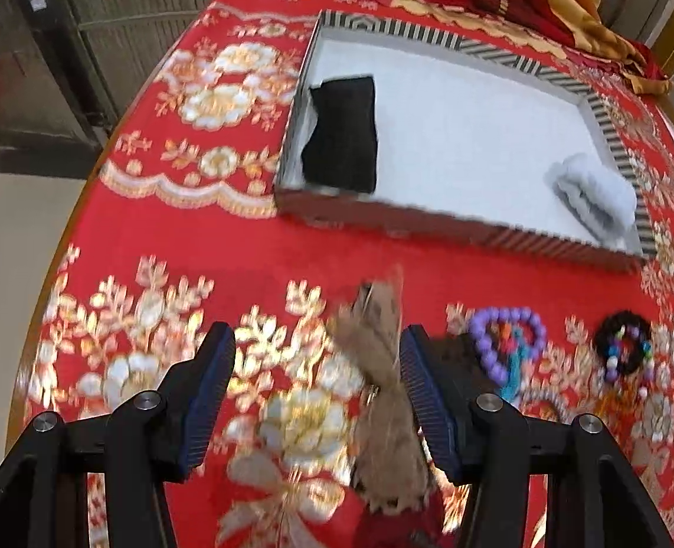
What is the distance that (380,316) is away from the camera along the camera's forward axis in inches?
7.54

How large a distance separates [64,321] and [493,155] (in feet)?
1.18

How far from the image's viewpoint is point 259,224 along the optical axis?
241mm

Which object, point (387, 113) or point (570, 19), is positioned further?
point (570, 19)

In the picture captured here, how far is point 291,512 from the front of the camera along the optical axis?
0.18 m

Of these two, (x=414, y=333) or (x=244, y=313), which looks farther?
(x=244, y=313)

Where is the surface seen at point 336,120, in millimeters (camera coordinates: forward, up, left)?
(236, 105, 0)

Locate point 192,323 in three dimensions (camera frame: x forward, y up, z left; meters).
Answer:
(0.212, -0.032, 0.089)

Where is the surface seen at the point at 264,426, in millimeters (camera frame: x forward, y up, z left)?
(195, -89, 41)

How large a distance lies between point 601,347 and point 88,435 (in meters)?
0.31

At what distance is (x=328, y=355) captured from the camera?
214 millimetres

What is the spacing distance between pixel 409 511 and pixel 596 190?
27.8 centimetres

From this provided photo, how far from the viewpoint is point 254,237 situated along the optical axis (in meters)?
0.24

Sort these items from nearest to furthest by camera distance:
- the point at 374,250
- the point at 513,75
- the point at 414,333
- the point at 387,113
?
the point at 414,333, the point at 374,250, the point at 387,113, the point at 513,75

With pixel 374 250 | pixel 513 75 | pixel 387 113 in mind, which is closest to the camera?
pixel 374 250

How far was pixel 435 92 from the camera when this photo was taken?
12.15 inches

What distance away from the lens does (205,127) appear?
0.884 feet

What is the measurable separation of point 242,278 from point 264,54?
239mm

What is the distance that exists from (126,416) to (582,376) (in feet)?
0.93

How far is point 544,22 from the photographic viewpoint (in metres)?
0.40

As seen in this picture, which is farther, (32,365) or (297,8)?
(297,8)

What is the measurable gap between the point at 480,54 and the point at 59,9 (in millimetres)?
1122

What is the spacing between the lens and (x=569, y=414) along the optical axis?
8.32 inches
